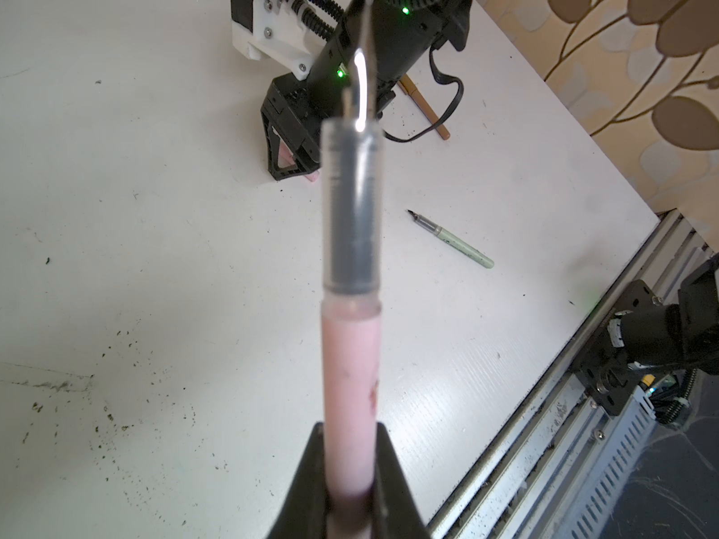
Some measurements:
Less than 11cm between the lens and pixel [89, 406]? no
Does pixel [136, 256] lie farther from the camera than pixel [319, 449]? yes
Depth comparison between pixel [171, 462] and pixel [523, 522]: which is farther? pixel [523, 522]
How far from the camera would you say pixel [184, 490] is, in centimeters? 22.8cm
Let me know the depth of pixel [267, 264]. In centimeters, please. 30.2cm
Compute the norm of the vector from pixel [171, 462] to pixel [89, 406]. In centimeters, please. 7.6cm
